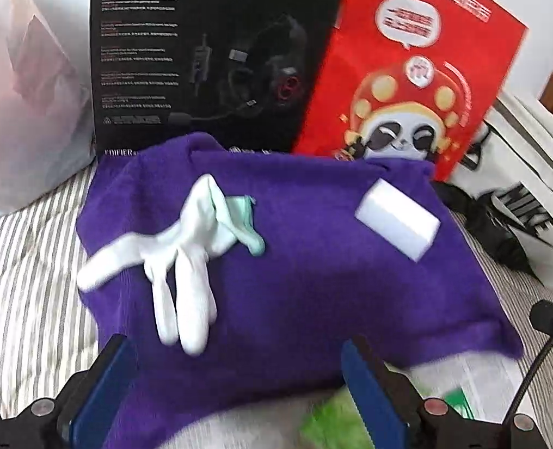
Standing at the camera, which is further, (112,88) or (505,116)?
(505,116)

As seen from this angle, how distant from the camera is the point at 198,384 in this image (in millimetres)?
162

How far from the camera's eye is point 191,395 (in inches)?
6.25

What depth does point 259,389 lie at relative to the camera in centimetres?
17.8

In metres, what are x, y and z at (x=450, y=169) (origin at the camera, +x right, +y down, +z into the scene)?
(0.240, -0.078, 0.409)

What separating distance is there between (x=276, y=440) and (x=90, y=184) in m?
0.28

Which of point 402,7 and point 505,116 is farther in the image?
point 505,116

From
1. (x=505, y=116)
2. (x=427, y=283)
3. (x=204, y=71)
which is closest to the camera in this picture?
(x=204, y=71)

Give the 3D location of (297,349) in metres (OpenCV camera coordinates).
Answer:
(0.017, 0.089, 0.227)

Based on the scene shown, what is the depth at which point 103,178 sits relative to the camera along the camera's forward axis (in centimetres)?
29.2

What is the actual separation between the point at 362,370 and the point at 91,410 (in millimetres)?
77

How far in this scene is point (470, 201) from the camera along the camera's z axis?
16.11 inches

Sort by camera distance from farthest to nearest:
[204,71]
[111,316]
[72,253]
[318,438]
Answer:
[204,71], [72,253], [111,316], [318,438]

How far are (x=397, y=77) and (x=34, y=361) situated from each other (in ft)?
1.31

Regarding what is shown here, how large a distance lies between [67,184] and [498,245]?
1.679 feet

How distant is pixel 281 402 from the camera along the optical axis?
0.20 m

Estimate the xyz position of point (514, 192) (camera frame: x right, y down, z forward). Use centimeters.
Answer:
(31.9, -4.9, 36.3)

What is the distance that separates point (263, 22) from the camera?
24.6 centimetres

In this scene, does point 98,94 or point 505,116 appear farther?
point 505,116

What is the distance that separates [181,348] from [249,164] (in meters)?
0.18

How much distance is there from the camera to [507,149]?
1.169 ft

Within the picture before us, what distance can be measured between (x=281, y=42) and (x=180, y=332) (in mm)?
248

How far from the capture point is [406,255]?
325 mm
